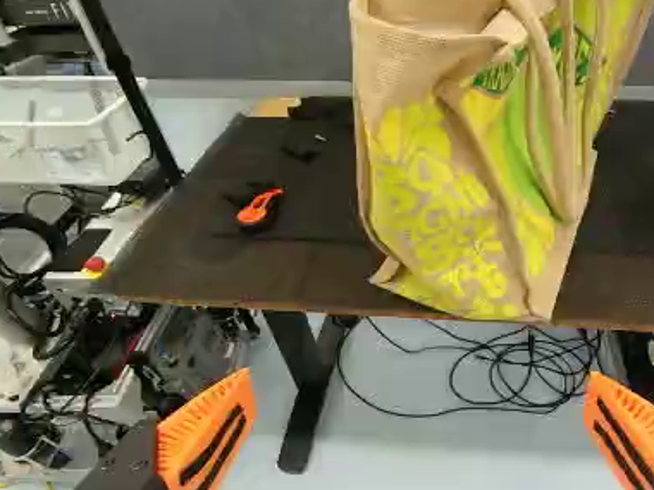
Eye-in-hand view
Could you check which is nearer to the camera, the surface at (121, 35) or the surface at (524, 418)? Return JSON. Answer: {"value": "surface at (524, 418)"}
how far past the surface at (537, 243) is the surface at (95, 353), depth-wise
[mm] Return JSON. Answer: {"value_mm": 421}
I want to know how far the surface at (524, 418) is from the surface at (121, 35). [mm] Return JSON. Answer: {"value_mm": 1330}
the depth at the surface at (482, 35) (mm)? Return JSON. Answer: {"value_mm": 281}
